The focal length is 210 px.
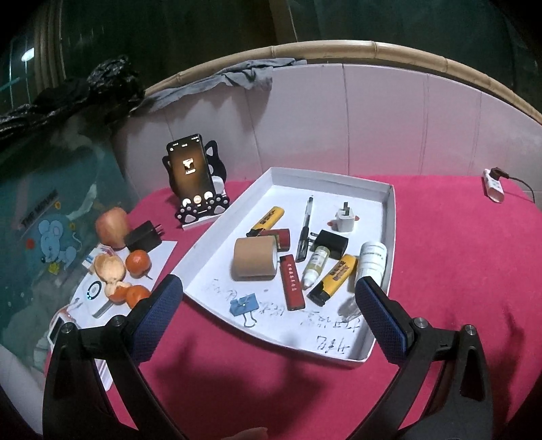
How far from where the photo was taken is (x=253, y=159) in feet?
1.46

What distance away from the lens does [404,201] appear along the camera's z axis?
1.115 ft

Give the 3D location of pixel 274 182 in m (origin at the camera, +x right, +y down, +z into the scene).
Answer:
(0.013, -0.085, 0.440)

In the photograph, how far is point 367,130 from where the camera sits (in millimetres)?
367

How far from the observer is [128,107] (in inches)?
14.10

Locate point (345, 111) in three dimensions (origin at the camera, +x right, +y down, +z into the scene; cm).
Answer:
(15.2, -21.9, 35.1)

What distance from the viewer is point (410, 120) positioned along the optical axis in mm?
328

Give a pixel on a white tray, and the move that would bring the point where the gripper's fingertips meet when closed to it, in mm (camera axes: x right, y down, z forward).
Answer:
[337, 337], offset (75, 90, 61)

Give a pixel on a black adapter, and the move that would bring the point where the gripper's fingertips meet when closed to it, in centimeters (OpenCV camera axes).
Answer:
(144, 235), offset (-22.1, -1.0, 19.6)

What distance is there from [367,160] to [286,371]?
16.59 inches

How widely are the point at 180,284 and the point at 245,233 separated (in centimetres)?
23.9

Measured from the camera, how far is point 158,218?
42.2 centimetres

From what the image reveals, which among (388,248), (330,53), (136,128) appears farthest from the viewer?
(136,128)

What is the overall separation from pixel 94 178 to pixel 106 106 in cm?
17.1

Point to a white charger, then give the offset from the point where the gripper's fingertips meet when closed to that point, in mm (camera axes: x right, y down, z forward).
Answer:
(346, 220), offset (116, -37, 165)

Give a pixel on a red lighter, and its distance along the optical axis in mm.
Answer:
(292,288), 239 mm

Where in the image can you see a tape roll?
(254,259)

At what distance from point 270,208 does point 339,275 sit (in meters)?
0.19

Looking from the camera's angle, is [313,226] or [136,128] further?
[136,128]

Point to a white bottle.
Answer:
(371,259)

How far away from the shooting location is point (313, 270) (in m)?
0.25

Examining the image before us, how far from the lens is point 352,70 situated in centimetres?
29.4

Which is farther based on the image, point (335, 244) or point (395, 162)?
point (395, 162)
